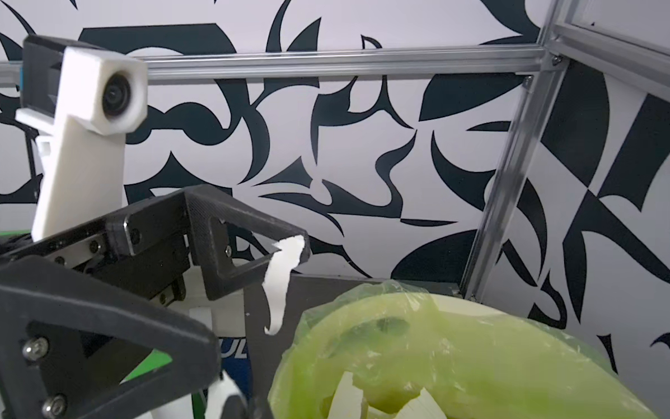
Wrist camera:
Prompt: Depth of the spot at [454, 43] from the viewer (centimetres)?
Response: 57.6 cm

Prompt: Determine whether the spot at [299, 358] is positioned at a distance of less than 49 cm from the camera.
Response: Yep

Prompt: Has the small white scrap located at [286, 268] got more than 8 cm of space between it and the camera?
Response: Yep

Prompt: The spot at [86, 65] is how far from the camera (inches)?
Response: 4.8 in

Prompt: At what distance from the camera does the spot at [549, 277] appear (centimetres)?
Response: 66.9 cm

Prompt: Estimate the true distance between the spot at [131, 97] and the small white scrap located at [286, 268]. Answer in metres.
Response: 0.105 m

